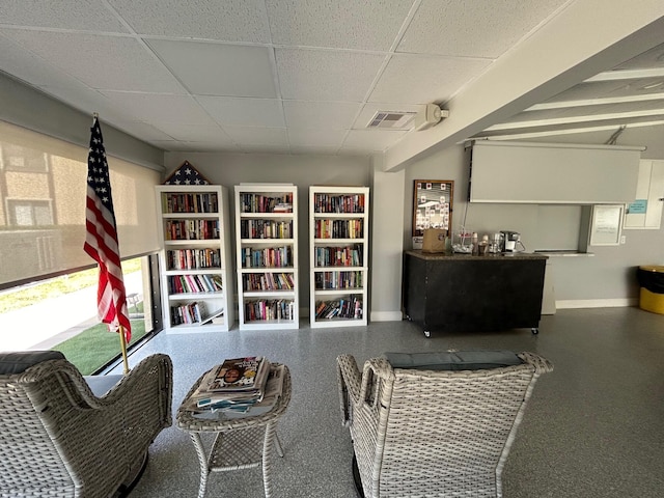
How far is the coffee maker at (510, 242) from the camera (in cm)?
385.2
